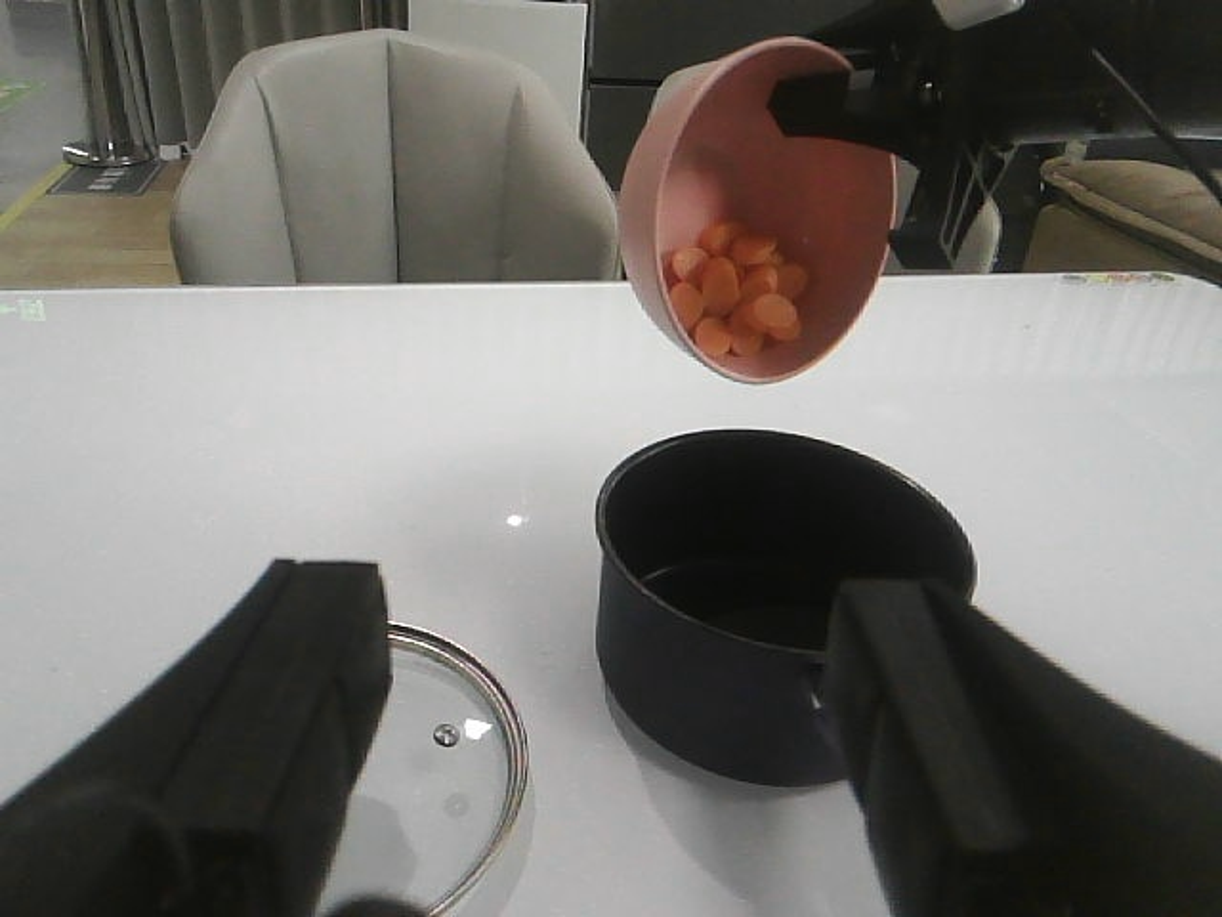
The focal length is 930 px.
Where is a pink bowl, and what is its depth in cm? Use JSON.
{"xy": [711, 161], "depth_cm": 40.5}
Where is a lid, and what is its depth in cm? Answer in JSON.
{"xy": [434, 803], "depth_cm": 39.2}
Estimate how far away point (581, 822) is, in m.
0.388
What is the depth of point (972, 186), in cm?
32.6
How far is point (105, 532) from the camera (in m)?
0.530
